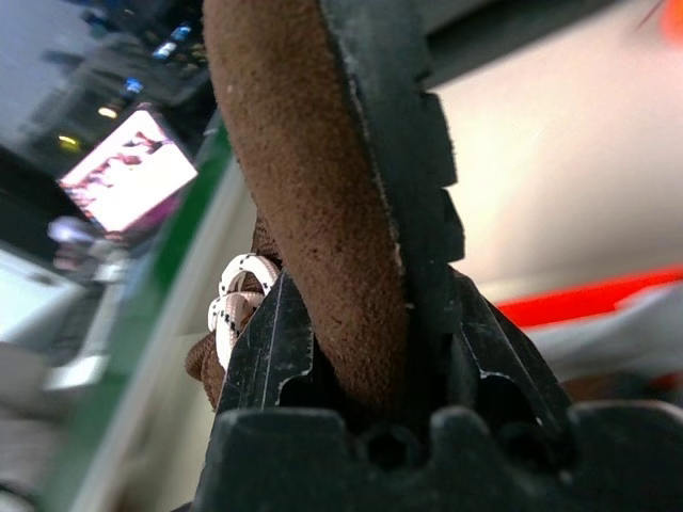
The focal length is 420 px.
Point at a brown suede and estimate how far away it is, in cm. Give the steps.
Position in the image: (279, 79)
Edges: (264, 217), (374, 181)
Span in the image = √((374 - 264)² + (217 - 181)²) = 116 px
Real span ≈ 1.6 cm
Distance from the camera = focal length × real span / span in the image = 420 × 1.6 / 116 = 5.8 cm
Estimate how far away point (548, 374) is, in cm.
6.3
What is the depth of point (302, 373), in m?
0.058
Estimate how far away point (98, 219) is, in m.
0.827
